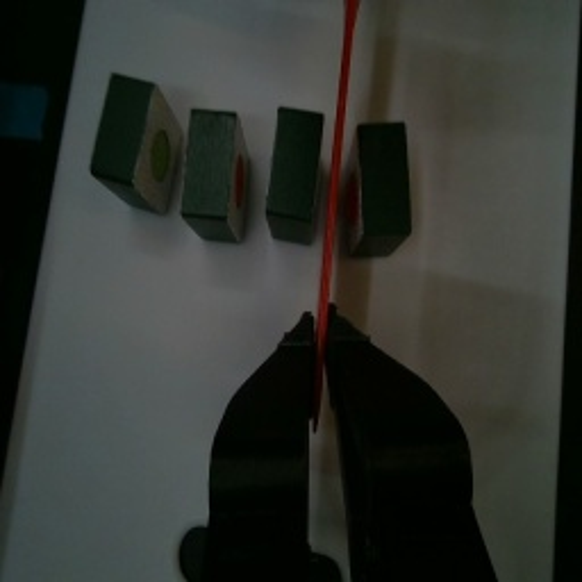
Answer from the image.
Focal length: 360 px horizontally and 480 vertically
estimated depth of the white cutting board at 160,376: 0.179 meters
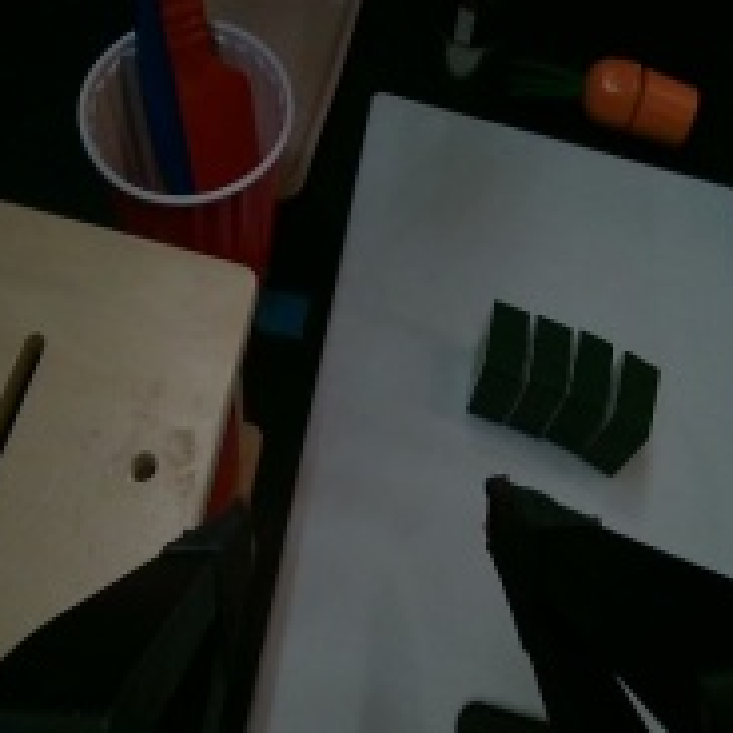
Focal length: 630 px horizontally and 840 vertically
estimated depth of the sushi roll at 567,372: 0.317 meters
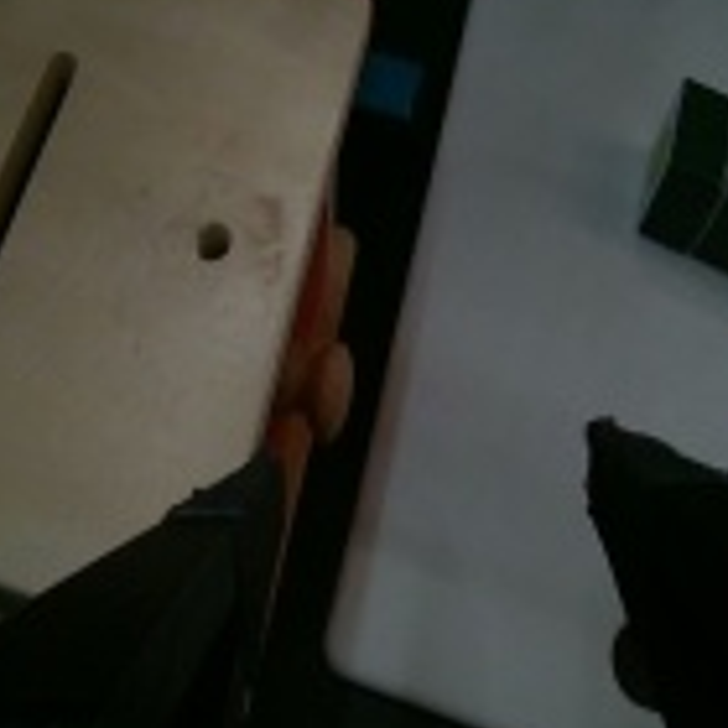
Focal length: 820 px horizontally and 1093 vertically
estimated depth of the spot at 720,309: 0.313 meters
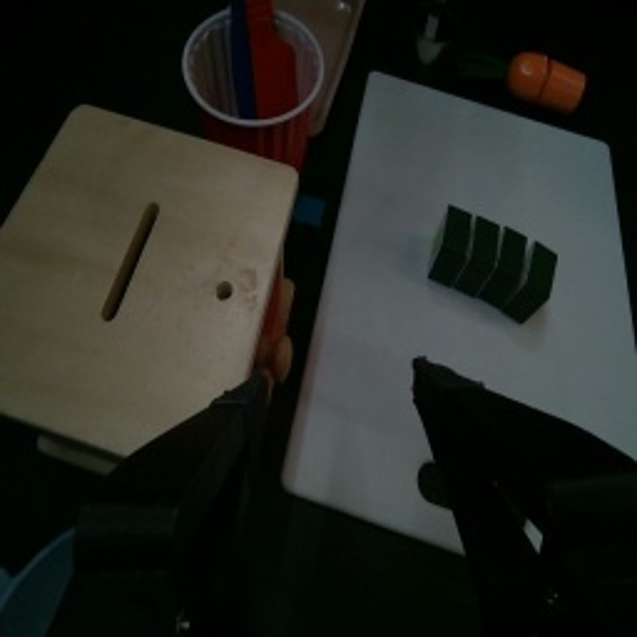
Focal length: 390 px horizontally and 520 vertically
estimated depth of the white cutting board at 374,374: 0.297 meters
